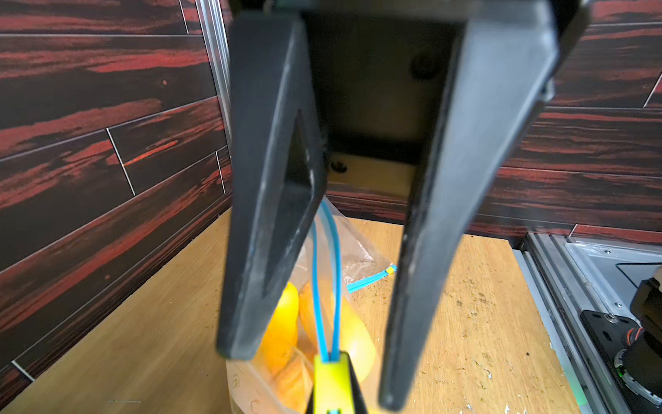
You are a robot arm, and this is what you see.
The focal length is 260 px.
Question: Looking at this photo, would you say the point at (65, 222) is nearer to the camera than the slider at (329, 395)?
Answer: no

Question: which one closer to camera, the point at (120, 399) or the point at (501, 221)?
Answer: the point at (120, 399)

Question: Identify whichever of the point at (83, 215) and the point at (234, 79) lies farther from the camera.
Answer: the point at (83, 215)

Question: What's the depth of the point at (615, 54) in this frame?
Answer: around 40.9 cm

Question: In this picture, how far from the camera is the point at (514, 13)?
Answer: around 5.6 cm

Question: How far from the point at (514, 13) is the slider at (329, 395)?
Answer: around 9.6 cm

